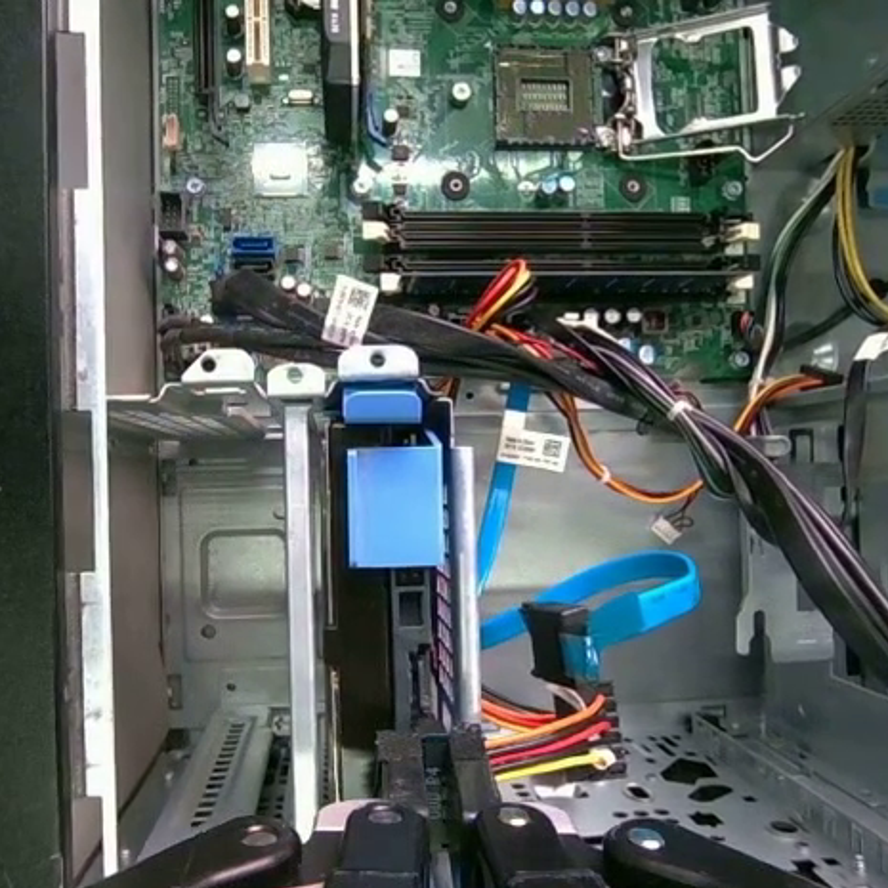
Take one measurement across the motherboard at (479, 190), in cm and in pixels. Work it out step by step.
Real size ≈ 24.2 cm
Edge pixels: (159, 190), (745, 190)
Size in pixels = 745 − 159 = 586 px
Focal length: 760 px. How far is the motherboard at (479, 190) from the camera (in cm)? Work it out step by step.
Depth = focal length × real size ÷ size in pixels = 760 × 24.2 ÷ 586 = 31.4 cm
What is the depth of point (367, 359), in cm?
16.3
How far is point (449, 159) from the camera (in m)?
0.31
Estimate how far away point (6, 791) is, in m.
0.14
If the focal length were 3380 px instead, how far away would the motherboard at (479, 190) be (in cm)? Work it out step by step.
Depth = focal length × real size ÷ size in pixels = 3380 × 24.2 ÷ 586 = 139.6 cm
